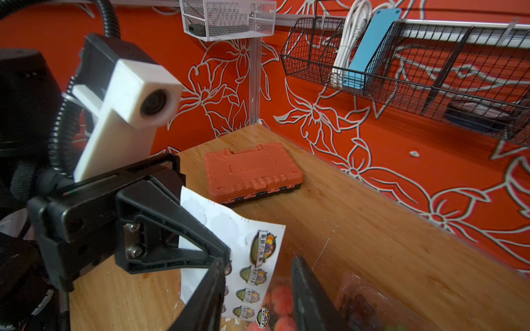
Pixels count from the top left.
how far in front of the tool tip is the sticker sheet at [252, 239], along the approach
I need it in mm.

26

